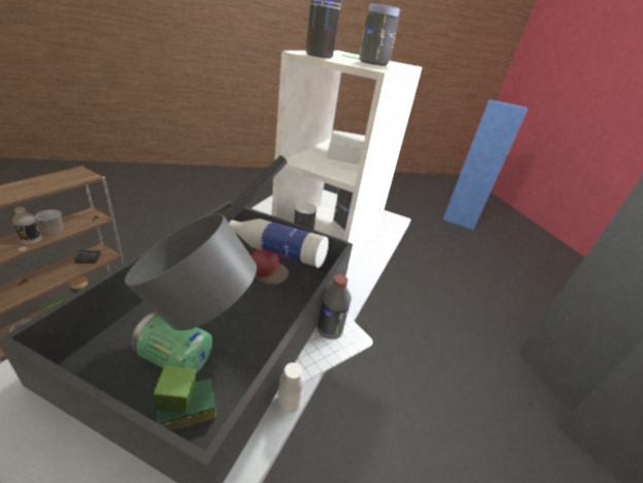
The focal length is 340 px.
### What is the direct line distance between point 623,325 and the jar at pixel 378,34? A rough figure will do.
65 in

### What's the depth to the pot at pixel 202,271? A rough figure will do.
21 in

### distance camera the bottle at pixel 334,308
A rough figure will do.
28 in

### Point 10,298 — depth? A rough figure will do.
53 in

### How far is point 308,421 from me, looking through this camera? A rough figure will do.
61 in

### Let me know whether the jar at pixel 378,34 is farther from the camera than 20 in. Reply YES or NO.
YES

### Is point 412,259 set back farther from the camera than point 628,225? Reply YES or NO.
YES

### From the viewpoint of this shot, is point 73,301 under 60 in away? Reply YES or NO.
YES

